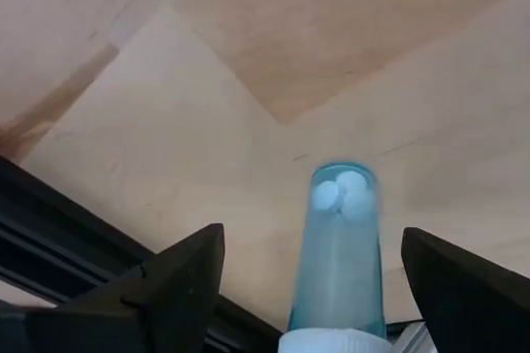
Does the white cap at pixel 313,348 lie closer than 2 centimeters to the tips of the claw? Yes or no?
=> no
